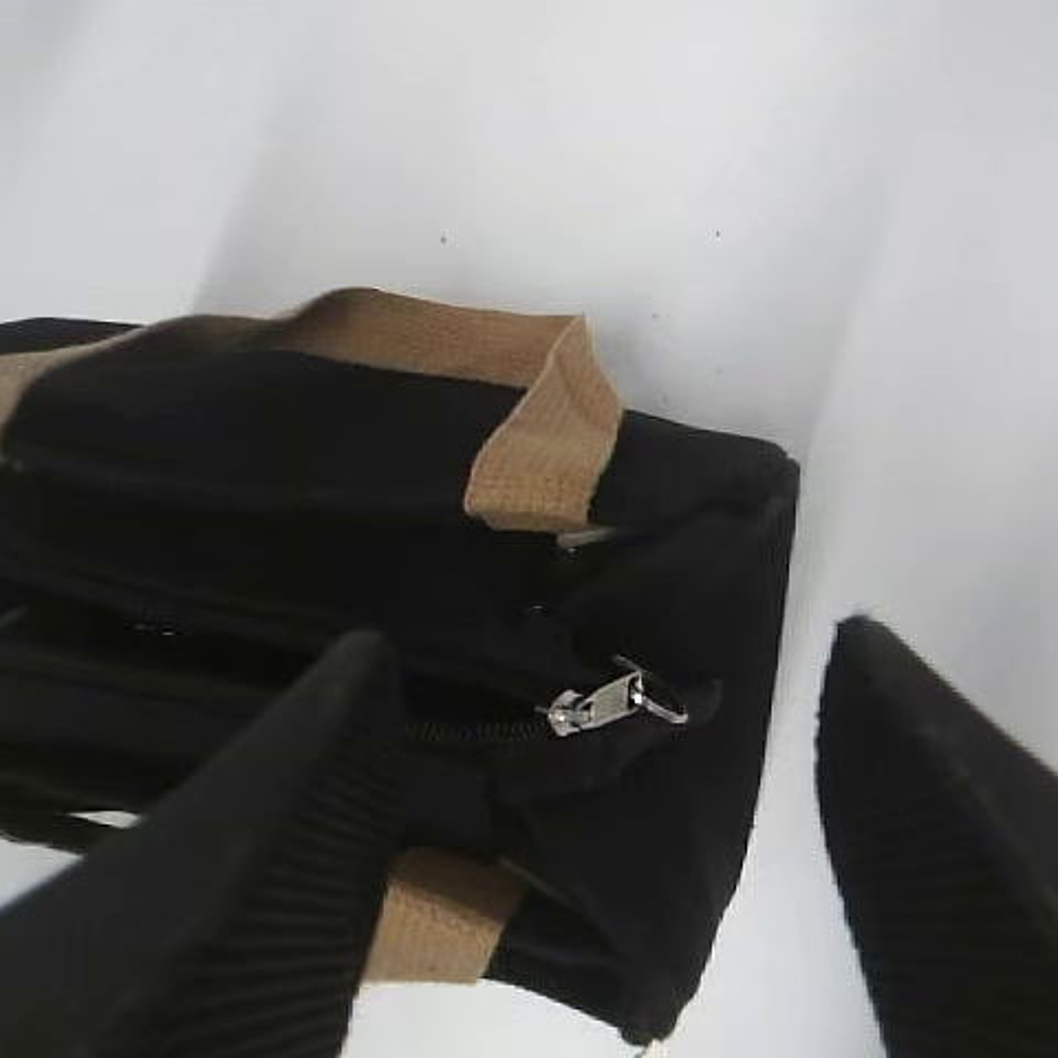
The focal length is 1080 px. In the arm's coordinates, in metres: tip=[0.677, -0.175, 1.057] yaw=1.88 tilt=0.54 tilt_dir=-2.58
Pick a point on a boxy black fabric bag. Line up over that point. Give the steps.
Boxy black fabric bag: pixel (179, 501)
Spot straight below the gripper: (708, 628)
Error right in the picture ≈ -0.102 m
Error up in the picture ≈ 0.033 m
Picture right, in the arm's axes = (cos(yaw), sin(yaw)) = (cos(1.88), sin(1.88)) = (-0.304, 0.953)
Picture up, in the arm's axes = (-sin(yaw), cos(yaw)) = (-0.953, -0.304)
Move = error right · picture right + error up · picture up = -0.102 · (-0.304, 0.953) + 0.033 · (-0.953, -0.304) = (0.000, -0.107) m
Target = tip + move = (0.677, -0.175) + (0.000, -0.107) = (0.677, -0.282) m
Distance to move = √(0.000² + (-0.107)²) = 0.107 m
Lined up before moving (within 0.02 m)? 0.107 ≥ 0.02, so no
